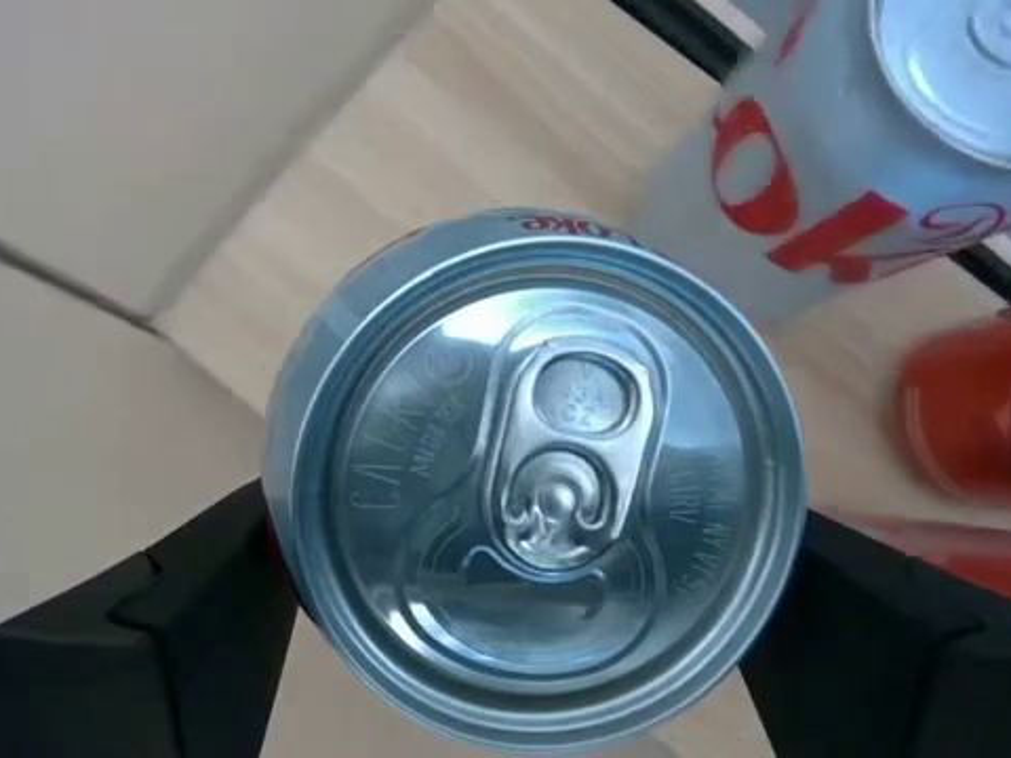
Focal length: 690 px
Query: After a left-right flip of the picture, where would the white can @ <900, 135> sit relative to the silver-topped can @ <533, 476>: right or left?
(a) left (b) right
Result: a
Query: In which direction, left or right, would the white can @ <900, 135> travel across the frame if it were taken away from the middle?
(a) right (b) left
Result: a
Query: Which would a lidar pulse from the camera bounce back from later: the white can @ <900, 135> or the silver-topped can @ <533, 476>?
(a) the silver-topped can (b) the white can
Result: b
Query: Does the white can @ <900, 135> fail to be nearer the lens than the silver-topped can @ <533, 476>?
(a) yes (b) no
Result: a
